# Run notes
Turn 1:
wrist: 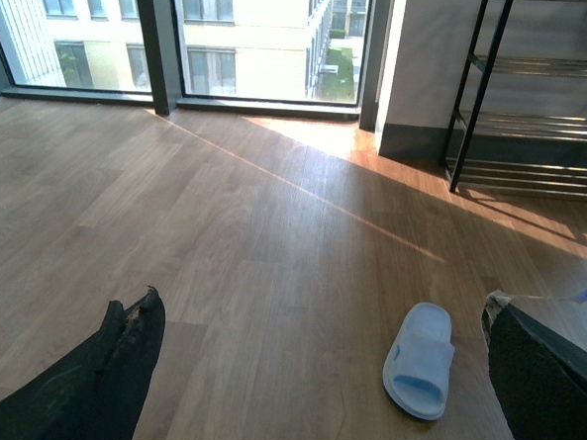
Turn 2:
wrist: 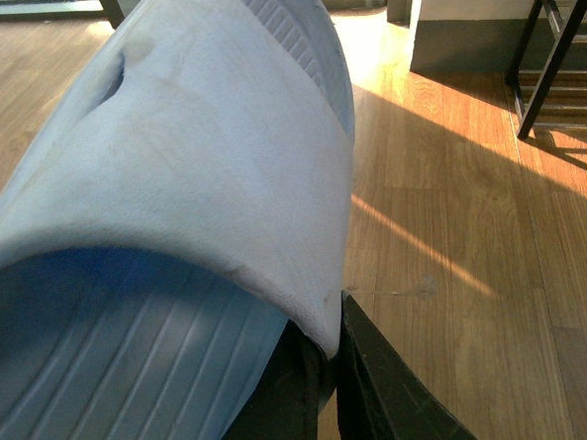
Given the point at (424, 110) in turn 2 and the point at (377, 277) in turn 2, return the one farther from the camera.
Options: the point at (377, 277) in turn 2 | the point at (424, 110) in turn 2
the point at (424, 110) in turn 2
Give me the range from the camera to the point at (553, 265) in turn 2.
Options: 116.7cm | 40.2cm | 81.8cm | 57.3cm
57.3cm
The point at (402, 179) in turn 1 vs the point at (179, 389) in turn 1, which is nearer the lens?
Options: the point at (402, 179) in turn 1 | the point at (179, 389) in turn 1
the point at (179, 389) in turn 1
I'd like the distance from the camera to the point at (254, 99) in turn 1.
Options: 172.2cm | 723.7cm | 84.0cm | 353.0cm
172.2cm
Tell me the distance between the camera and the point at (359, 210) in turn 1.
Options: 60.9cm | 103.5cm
103.5cm
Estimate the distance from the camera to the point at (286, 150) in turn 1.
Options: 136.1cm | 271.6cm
136.1cm
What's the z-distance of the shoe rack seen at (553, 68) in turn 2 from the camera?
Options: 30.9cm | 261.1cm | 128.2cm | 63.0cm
63.0cm
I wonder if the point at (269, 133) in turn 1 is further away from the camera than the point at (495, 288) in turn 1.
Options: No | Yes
Yes
